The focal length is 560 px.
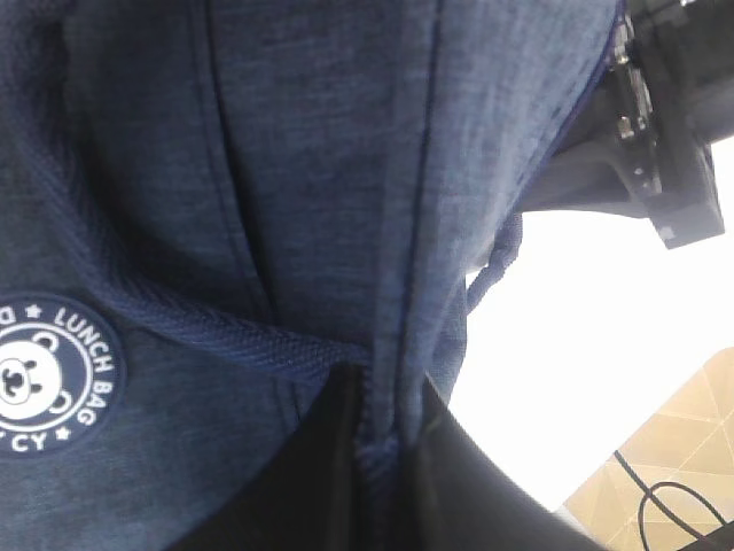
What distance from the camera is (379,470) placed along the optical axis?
0.082 meters

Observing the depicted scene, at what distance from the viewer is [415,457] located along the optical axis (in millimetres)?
82

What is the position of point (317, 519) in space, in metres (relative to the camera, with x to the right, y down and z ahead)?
(-0.006, 0.031, 0.067)

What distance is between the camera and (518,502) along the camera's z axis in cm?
7.1

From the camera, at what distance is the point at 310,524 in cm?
6.6

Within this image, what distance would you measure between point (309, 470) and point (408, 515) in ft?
0.051

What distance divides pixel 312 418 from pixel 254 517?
2.7cm

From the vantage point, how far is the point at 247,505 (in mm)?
70

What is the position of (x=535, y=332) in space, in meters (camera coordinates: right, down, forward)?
(0.114, 0.051, 0.386)

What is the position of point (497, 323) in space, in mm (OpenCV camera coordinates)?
(86, 44, 375)

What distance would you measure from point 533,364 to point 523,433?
5.1 cm

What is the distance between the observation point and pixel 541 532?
0.210 feet

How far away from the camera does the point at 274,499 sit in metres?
0.072

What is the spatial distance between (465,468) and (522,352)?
0.323 metres

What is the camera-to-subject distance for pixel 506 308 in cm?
37.5

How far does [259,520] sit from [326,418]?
0.028 m

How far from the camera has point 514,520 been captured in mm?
67
